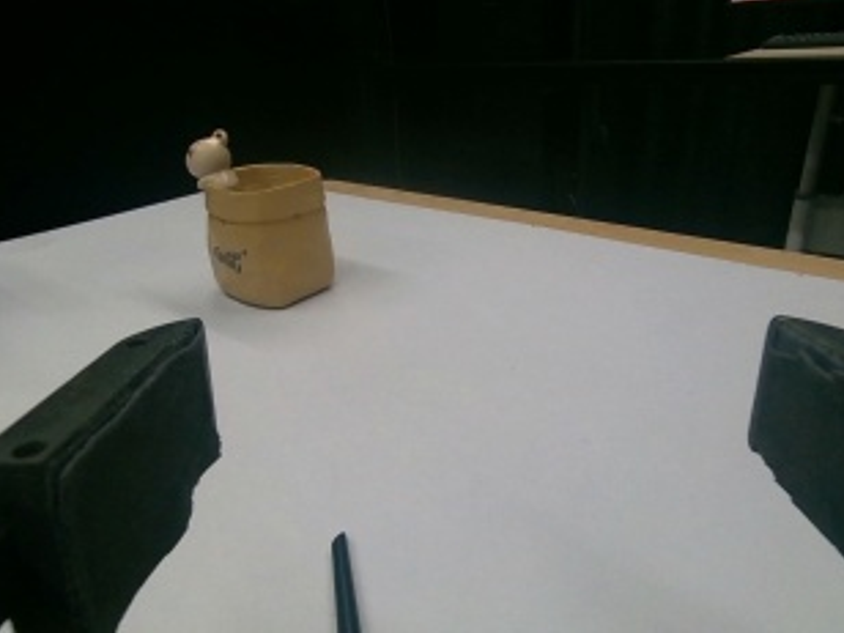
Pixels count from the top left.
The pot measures 7.7 centimeters across.
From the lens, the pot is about 35.9 centimeters away.
